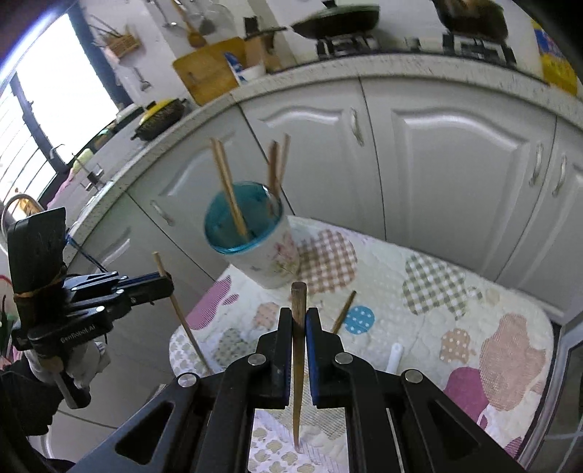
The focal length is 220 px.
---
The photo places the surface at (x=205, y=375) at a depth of 31cm.
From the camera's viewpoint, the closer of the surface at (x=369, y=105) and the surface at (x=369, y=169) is the surface at (x=369, y=105).
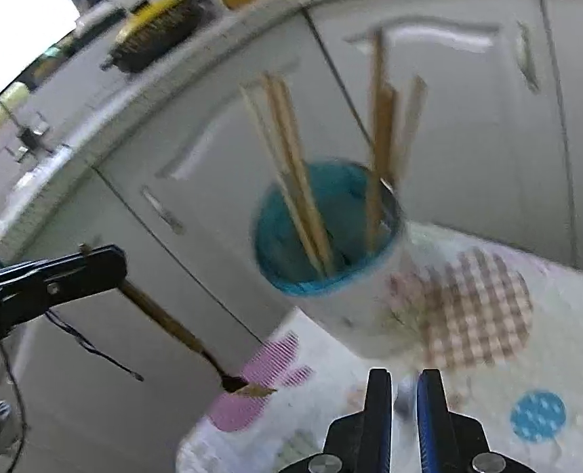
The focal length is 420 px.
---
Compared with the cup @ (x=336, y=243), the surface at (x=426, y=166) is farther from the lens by 46cm.
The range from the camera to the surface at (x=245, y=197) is 77cm.
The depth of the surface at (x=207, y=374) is 80cm.
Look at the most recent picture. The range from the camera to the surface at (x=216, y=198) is 74cm.
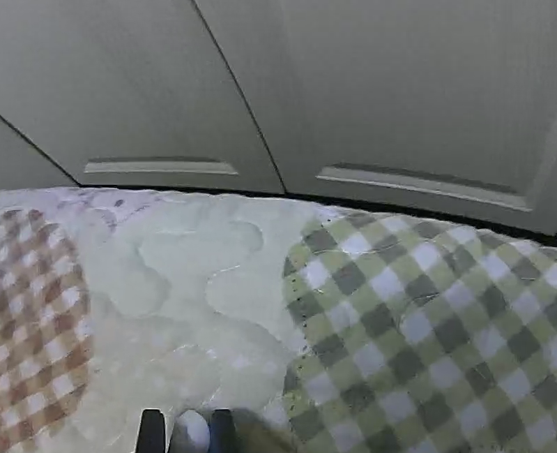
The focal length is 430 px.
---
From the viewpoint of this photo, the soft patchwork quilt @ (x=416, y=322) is 12cm away.
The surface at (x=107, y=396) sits 13cm from the camera.
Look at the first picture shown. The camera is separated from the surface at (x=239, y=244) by 36cm.
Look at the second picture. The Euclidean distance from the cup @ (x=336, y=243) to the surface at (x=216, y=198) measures 42cm.
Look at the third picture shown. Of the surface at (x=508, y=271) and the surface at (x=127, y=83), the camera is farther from the surface at (x=127, y=83).
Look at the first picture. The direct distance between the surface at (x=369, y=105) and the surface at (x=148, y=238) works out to 70cm.
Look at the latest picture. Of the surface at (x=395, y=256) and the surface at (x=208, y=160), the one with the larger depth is the surface at (x=208, y=160).
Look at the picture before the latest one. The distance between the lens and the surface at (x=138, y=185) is 65cm.
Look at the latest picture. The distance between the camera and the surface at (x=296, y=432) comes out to 12cm.
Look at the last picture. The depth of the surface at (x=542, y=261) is 12cm.
